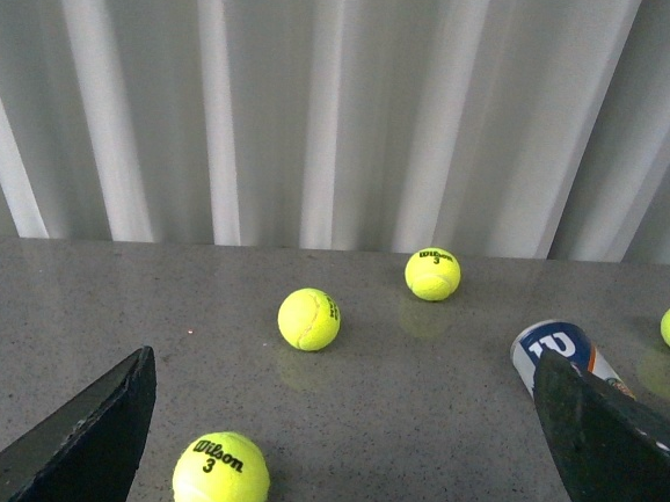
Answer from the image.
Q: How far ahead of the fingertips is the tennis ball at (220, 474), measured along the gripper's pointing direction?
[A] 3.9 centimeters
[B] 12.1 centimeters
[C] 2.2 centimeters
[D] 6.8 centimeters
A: B
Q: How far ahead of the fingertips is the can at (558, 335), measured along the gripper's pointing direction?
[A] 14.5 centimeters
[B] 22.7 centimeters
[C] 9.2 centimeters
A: B
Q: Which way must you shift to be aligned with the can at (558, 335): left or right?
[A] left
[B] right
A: B
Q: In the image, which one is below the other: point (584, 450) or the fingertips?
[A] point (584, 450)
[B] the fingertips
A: A
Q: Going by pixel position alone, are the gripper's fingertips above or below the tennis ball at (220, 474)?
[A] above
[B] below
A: A
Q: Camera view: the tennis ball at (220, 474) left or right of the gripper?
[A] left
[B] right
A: A
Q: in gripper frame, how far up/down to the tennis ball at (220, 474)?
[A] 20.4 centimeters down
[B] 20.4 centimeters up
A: A
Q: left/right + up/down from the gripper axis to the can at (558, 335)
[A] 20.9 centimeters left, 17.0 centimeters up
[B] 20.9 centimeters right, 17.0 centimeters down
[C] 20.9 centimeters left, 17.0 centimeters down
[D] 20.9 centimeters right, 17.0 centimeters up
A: B
